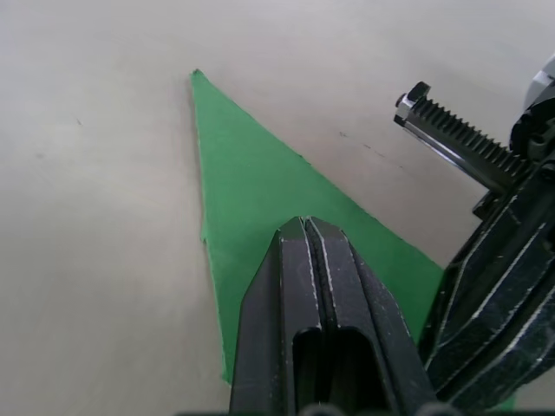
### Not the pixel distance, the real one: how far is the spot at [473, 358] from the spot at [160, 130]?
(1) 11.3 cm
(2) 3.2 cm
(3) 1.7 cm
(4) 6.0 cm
1

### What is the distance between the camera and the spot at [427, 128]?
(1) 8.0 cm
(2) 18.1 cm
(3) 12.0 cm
3

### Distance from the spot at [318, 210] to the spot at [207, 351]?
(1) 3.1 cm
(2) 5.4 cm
2

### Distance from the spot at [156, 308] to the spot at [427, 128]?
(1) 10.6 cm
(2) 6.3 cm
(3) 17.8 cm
1

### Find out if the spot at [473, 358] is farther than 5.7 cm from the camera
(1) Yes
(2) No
1

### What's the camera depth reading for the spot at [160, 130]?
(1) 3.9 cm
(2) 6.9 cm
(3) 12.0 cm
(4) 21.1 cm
3

